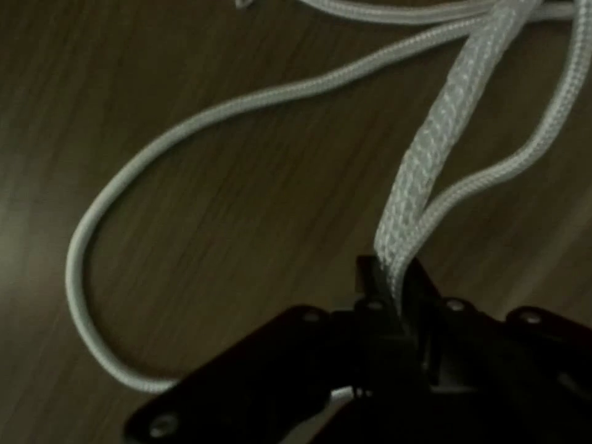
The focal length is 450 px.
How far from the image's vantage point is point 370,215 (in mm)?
199

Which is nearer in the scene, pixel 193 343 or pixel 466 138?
pixel 466 138

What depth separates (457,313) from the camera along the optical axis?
0.405 ft

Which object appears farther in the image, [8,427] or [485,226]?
[8,427]

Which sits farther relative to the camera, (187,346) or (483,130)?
(187,346)

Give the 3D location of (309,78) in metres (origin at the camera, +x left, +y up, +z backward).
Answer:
(-0.006, 0.060, -0.189)

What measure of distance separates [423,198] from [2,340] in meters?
0.207

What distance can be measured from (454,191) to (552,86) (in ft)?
0.191

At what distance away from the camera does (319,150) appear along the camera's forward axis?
19.5 cm

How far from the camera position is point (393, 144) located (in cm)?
19.2

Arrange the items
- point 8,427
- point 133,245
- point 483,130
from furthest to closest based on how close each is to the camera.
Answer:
1. point 8,427
2. point 133,245
3. point 483,130

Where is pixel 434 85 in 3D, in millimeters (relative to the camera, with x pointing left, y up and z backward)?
(-57, 56, -186)

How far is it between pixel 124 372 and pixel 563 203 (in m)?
0.217

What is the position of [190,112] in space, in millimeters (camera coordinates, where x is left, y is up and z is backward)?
(45, 47, -194)

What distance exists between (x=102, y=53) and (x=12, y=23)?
3.8 cm

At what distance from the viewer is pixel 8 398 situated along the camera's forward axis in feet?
0.751

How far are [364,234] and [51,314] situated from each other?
0.501 feet

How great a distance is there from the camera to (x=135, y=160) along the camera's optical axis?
0.196 meters

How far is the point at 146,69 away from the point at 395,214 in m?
0.120

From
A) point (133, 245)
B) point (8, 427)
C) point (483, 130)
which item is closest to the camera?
point (483, 130)

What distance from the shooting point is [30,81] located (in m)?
0.194

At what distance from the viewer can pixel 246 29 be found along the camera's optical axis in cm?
18.7

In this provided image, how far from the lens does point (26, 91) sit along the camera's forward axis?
195 millimetres
